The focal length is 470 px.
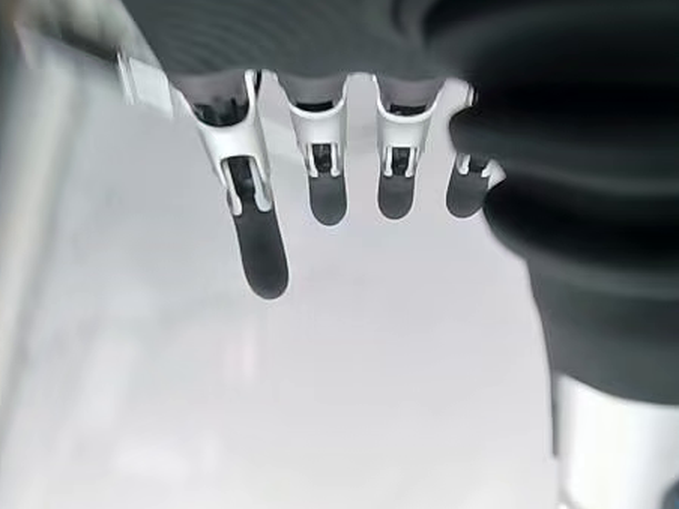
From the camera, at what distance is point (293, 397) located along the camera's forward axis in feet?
2.200

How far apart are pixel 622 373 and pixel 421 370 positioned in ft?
2.139

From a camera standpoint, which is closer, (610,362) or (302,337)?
(610,362)

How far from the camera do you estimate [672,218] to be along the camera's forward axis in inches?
1.95

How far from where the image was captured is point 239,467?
2.292 feet

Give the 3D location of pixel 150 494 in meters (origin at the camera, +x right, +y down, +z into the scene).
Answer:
(-0.280, 0.358, 0.691)

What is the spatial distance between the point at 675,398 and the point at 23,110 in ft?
1.791

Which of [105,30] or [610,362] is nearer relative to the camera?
[610,362]

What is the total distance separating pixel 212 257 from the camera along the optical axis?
0.590 m

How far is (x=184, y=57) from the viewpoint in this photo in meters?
0.088

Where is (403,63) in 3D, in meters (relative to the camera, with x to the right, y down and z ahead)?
(0.010, -0.029, 0.075)

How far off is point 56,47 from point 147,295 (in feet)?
0.942

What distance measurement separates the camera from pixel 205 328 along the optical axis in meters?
0.617

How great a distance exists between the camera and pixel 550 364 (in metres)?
0.070

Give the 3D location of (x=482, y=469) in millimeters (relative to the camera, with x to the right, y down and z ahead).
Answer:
(253, 383, 770)

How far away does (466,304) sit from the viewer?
0.653 metres

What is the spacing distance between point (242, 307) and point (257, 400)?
149mm

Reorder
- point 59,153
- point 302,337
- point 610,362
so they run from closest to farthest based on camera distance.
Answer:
1. point 610,362
2. point 59,153
3. point 302,337

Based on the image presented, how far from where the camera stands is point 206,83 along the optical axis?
0.106 metres

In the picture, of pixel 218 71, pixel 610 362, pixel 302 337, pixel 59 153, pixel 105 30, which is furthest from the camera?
pixel 302 337

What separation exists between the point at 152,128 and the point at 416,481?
65.4cm

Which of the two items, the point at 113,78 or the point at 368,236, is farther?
the point at 368,236

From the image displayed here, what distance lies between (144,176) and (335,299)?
10.28 inches
